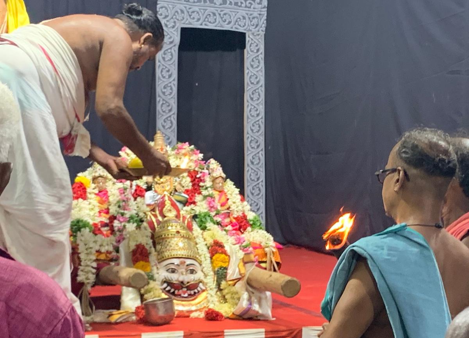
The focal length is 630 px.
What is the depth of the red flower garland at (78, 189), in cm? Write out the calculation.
Edge pixels: (78, 182), (78, 199)
Physical span ~ 10.0 cm
Span in the image = 199 - 182 = 17 px
Distance = focal length * physical span / span in the image = 630 * 10.0 / 17 = 370.6 cm
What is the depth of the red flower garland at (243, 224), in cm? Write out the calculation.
Edge pixels: (238, 215), (245, 230)
Physical span ~ 10.6 cm
Span in the image = sqrt((245 - 238)**2 + (230 - 215)**2) = 17 px
Distance = focal length * physical span / span in the image = 630 * 10.6 / 17 = 392.8 cm
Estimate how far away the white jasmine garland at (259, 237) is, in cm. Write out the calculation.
Edge pixels: (243, 233), (275, 242)
Physical span ~ 19.8 cm
Span in the image = sqrt((275 - 243)**2 + (242 - 233)**2) = 33 px
Distance = focal length * physical span / span in the image = 630 * 19.8 / 33 = 378.0 cm
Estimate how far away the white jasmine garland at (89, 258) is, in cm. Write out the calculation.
Edge pixels: (92, 232), (77, 281)
Physical span ~ 27.1 cm
Span in the image = sqrt((92 - 77)**2 + (281 - 232)**2) = 51 px
Distance = focal length * physical span / span in the image = 630 * 27.1 / 51 = 334.8 cm
